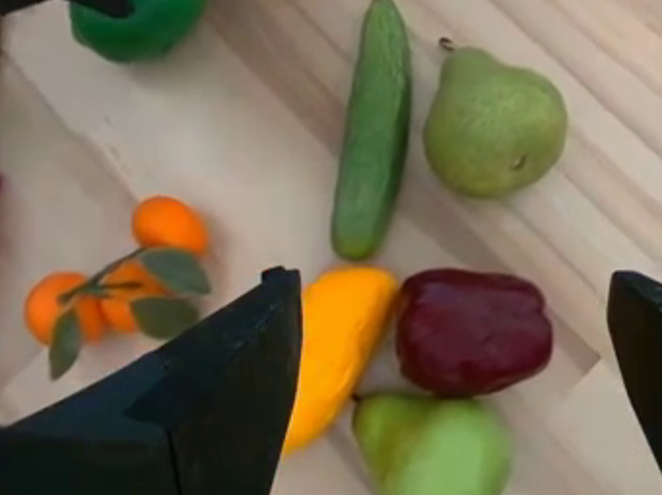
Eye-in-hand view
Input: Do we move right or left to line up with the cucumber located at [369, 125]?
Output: Left.
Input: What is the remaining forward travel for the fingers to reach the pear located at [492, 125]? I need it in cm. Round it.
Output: 22 cm.
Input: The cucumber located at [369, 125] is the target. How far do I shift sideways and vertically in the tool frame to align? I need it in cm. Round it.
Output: Left 3 cm; down 4 cm.
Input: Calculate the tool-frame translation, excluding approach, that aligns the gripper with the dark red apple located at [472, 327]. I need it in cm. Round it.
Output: Right 2 cm; down 12 cm.
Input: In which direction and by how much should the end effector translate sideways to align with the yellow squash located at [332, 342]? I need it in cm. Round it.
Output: Left 5 cm.
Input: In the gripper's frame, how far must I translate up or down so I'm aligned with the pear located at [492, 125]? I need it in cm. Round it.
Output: Down 3 cm.
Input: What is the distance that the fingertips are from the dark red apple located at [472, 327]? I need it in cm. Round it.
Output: 22 cm.
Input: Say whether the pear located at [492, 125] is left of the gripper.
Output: Nope.
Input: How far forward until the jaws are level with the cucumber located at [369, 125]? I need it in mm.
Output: 262 mm.
